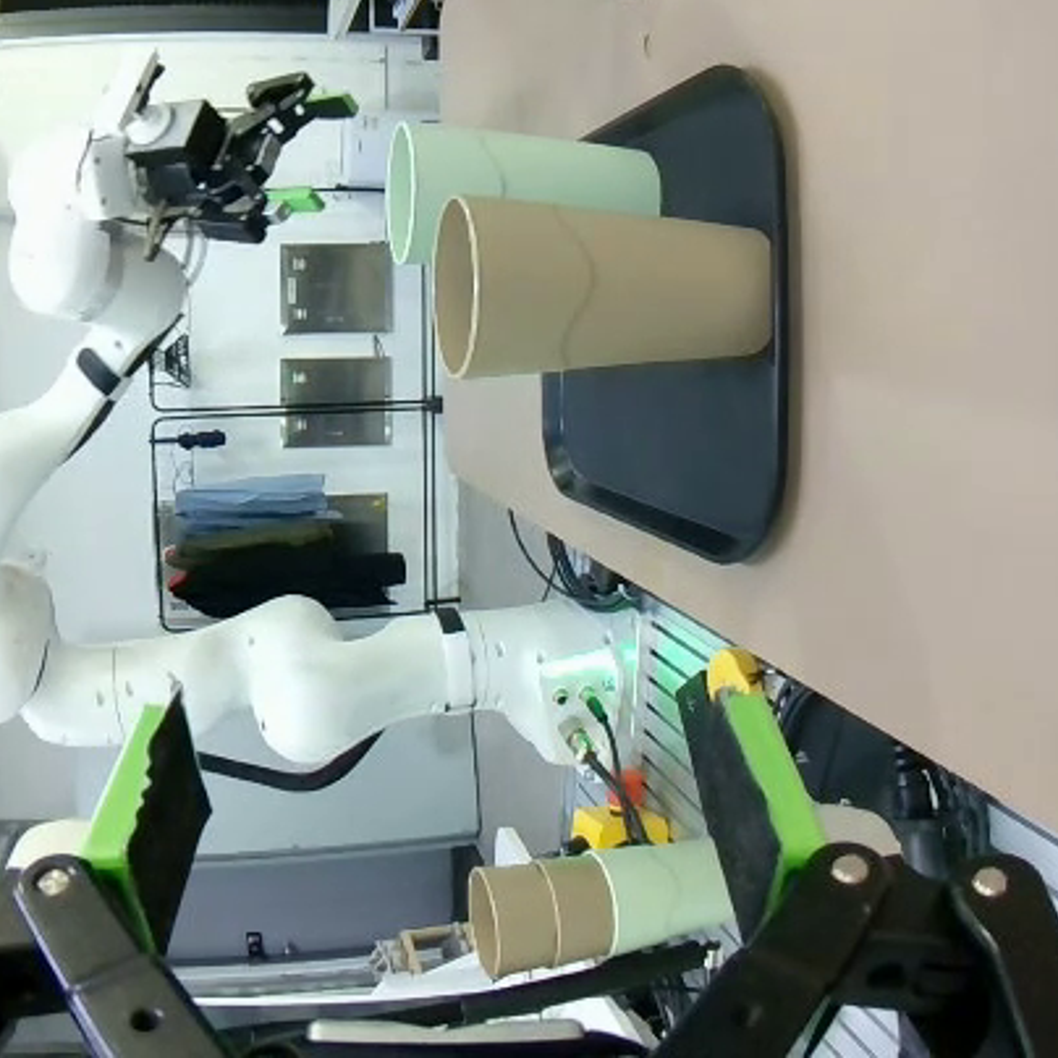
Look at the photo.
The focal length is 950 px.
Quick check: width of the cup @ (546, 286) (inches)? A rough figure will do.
3
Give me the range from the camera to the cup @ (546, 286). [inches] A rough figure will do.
16
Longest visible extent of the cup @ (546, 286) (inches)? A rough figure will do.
7
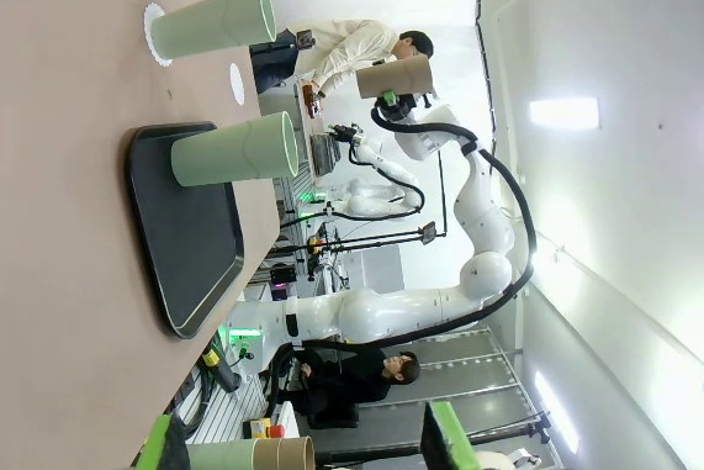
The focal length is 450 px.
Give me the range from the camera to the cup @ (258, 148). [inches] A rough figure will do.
21
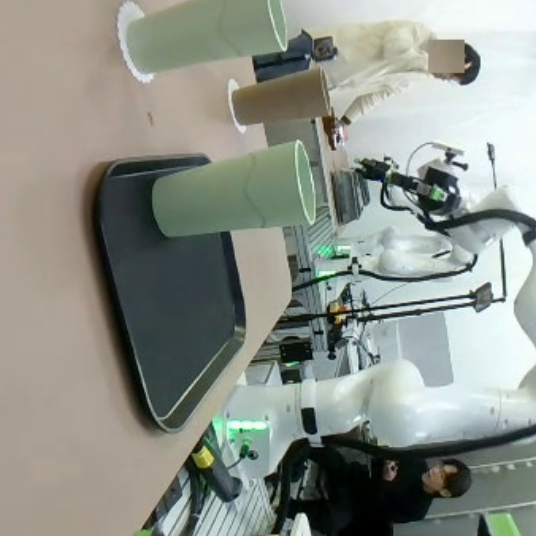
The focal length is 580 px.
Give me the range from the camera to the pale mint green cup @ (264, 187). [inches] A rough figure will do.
21
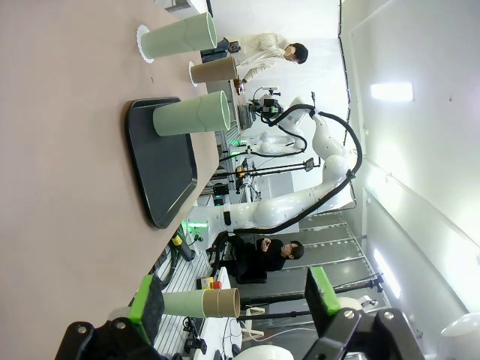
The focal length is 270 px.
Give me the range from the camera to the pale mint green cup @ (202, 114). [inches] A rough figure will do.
21
